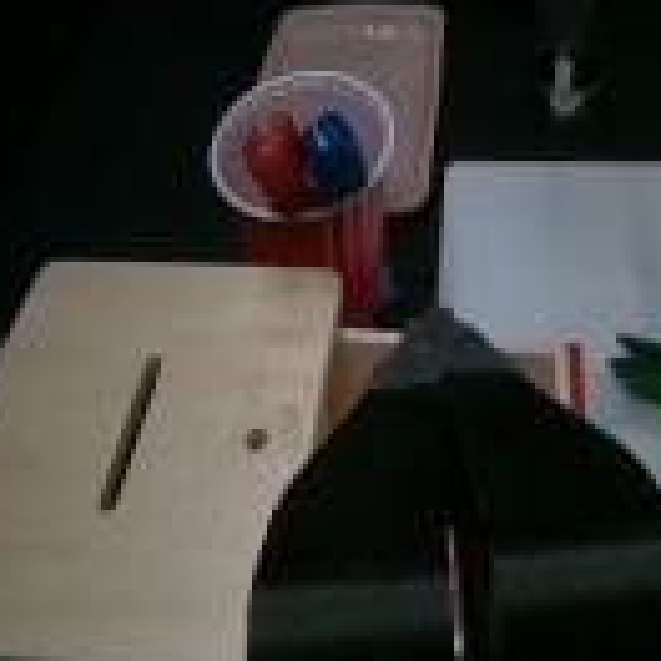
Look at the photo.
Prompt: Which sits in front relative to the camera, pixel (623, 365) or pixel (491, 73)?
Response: pixel (623, 365)

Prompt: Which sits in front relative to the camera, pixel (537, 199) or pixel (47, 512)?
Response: pixel (47, 512)

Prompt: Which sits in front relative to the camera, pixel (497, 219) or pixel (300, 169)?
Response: pixel (300, 169)

